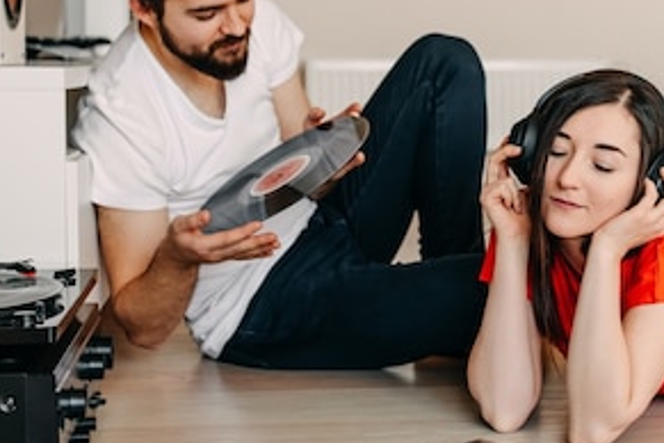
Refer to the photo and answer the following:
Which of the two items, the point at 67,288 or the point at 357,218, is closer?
the point at 67,288

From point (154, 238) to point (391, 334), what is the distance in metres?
0.38

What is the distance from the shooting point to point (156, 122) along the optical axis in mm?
2127

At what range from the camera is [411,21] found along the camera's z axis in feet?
15.8

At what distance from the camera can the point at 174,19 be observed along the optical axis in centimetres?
207

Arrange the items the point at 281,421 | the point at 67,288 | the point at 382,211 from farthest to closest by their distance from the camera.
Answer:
the point at 382,211 → the point at 281,421 → the point at 67,288

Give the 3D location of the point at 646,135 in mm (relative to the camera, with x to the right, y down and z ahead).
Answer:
(396, -107, 1783)

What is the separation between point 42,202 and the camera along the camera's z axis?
206 centimetres

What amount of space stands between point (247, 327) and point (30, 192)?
397 mm

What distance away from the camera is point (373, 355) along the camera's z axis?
221 centimetres

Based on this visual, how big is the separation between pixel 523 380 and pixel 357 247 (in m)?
0.50

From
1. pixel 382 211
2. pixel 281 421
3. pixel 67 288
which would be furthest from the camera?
pixel 382 211

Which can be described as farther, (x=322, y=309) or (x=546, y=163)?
(x=322, y=309)

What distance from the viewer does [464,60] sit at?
2316mm

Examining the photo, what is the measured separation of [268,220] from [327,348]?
8.7 inches

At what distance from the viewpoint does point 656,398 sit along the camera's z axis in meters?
2.08

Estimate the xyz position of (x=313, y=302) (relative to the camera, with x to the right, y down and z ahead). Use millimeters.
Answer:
(-26, 121, 2175)

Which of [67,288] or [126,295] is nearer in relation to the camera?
[67,288]

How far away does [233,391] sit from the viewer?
85.5 inches

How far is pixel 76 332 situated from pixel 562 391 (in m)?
0.78

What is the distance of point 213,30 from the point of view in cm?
207

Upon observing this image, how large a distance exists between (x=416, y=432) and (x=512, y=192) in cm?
35

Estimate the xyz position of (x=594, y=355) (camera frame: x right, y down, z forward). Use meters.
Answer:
(0.31, 0.16, 1.72)
